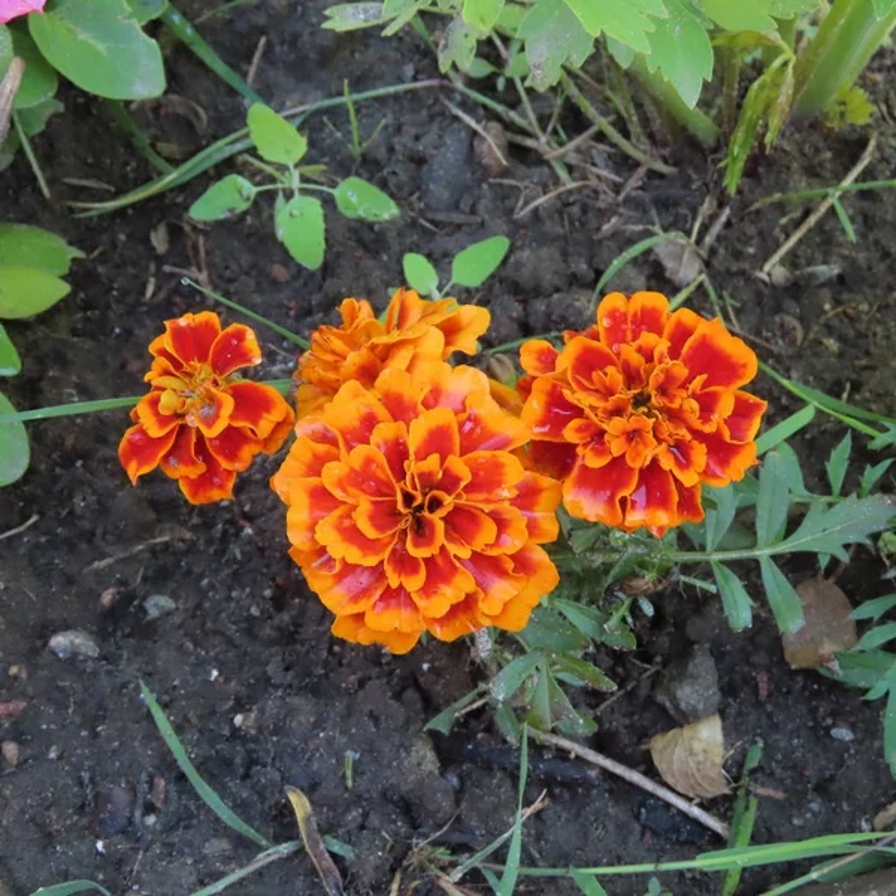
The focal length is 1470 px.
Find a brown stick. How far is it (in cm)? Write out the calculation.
Pixel: (633, 780)
Edges: (529, 729), (728, 829)
Apparent size = √((728 - 529)² + (829 - 729)²) = 223 px
Physical size ≈ 4.5 cm
Depth = focal length × physical size / apparent size = 1470 × 4.5 / 223 = 29.7 cm
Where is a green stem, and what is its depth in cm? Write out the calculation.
Pixel: (235, 150)
Edges: (76, 215), (444, 81)
Apparent size = √((444 - 76)² + (215 - 81)²) = 392 px
Physical size ≈ 9.3 cm
Depth = focal length × physical size / apparent size = 1470 × 9.3 / 392 = 34.9 cm
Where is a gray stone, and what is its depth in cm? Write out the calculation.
Pixel: (690, 687)
Edges: (677, 720), (705, 645)
Apparent size = √((705 - 677)² + (720 - 645)²) = 80 px
Physical size ≈ 1.7 cm
Depth = focal length × physical size / apparent size = 1470 × 1.7 / 80 = 31.2 cm
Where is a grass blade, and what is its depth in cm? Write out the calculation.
Pixel: (196, 775)
Edges: (141, 681), (266, 848)
Apparent size = √((266 - 141)² + (848 - 681)²) = 209 px
Physical size ≈ 3.9 cm
Depth = focal length × physical size / apparent size = 1470 × 3.9 / 209 = 27.4 cm
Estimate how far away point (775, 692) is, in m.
0.31
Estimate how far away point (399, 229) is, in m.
0.35
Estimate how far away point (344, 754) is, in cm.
29.6
